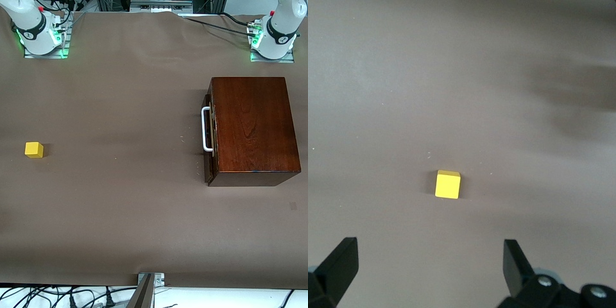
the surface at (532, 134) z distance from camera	0.57 m
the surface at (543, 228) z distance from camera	0.60 m
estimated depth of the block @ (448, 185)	0.53 m
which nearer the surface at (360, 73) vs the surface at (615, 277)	the surface at (360, 73)
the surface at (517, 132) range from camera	0.57 m
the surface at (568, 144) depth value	0.58 m
